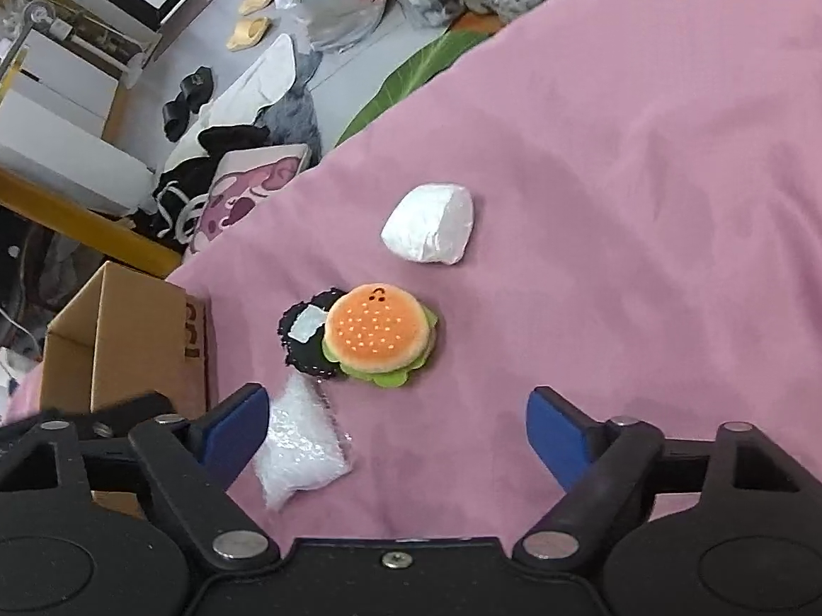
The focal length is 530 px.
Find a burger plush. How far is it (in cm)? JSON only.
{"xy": [379, 334], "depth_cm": 26.7}
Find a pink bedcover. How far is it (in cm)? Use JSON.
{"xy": [701, 155], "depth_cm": 20.3}
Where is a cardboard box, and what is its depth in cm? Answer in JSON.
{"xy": [127, 336], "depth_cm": 34.4}
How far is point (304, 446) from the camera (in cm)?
28.0
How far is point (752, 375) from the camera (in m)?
0.16
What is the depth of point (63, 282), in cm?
147.5
